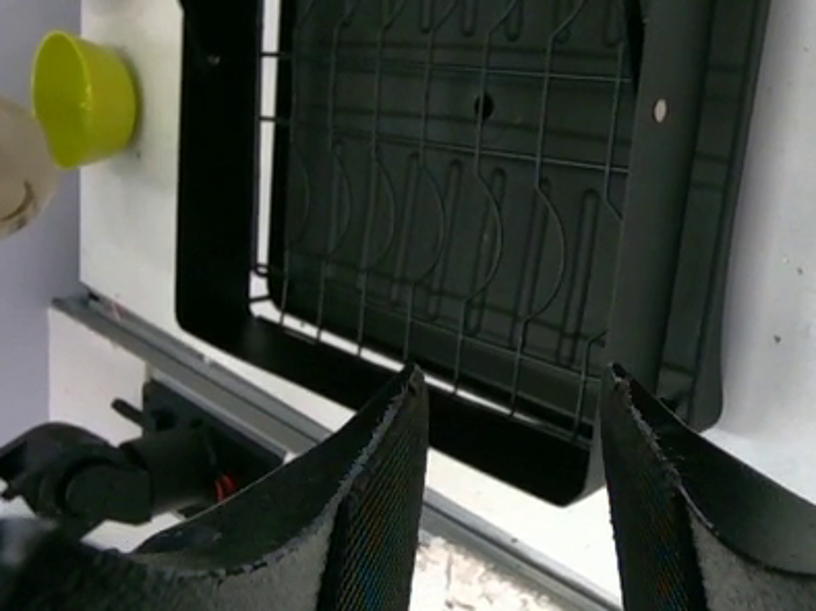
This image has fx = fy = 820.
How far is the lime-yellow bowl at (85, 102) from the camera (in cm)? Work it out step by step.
Actual span ~ 10.8 cm
Edge pixels: (62, 31), (103, 157)
Apparent span = sqrt((103 - 62)**2 + (157 - 31)**2) = 133 px
Distance from the camera = focal length * actual span / apparent span = 820 * 10.8 / 133 = 66.6 cm
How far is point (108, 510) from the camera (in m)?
0.558
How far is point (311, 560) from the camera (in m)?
0.069
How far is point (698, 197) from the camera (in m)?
0.331
